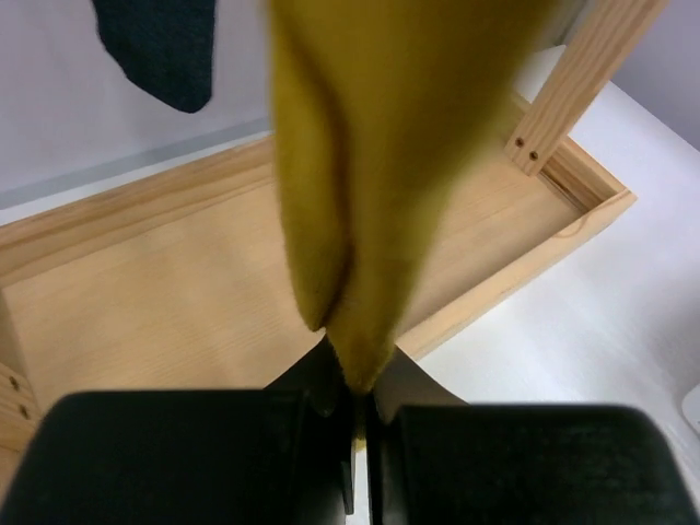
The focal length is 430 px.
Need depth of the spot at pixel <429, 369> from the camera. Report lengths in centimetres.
35.1 cm
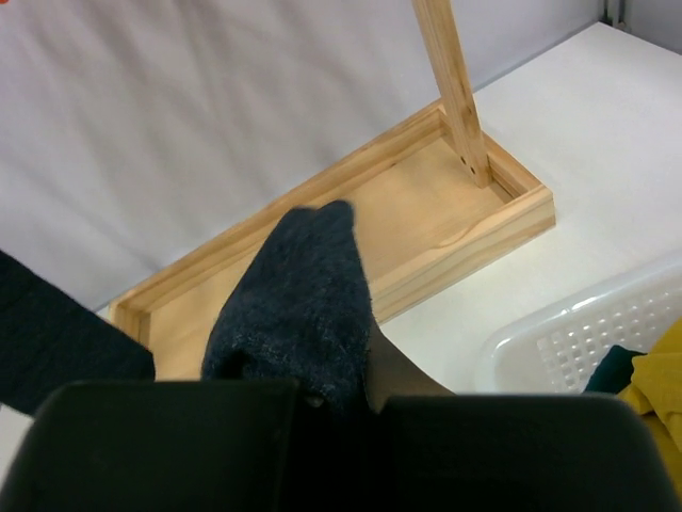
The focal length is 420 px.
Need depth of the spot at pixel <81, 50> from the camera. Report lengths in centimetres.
48.8 cm
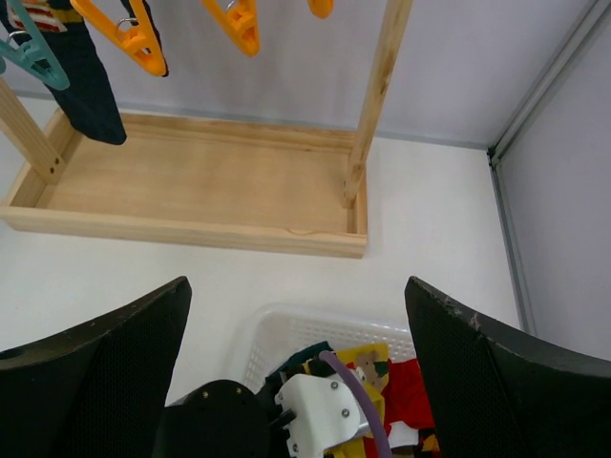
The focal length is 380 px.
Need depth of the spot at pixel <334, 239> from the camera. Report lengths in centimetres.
56.9 cm
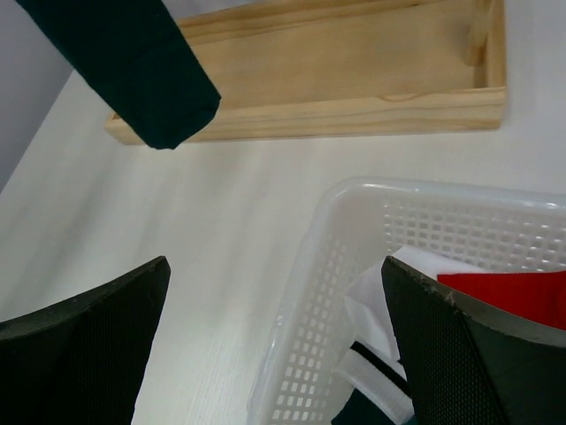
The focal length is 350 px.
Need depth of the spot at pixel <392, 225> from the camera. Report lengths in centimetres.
31.3 cm
